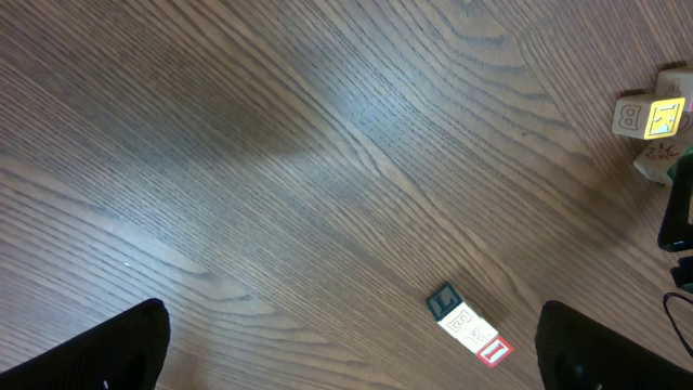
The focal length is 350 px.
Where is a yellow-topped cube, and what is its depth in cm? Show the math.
Position in the image: (648, 114)
Endpoints: (646, 139), (650, 95)
Size in pixels = sqrt((650 - 646)^2 + (139 - 95)^2) = 44 px
Real size: about 3.4 cm
Distance from the camera = focal length * real size / size in pixels = 350 * 3.4 / 44 = 27.0 cm
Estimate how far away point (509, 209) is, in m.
0.312
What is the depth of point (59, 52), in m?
0.209
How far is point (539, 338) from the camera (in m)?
0.089
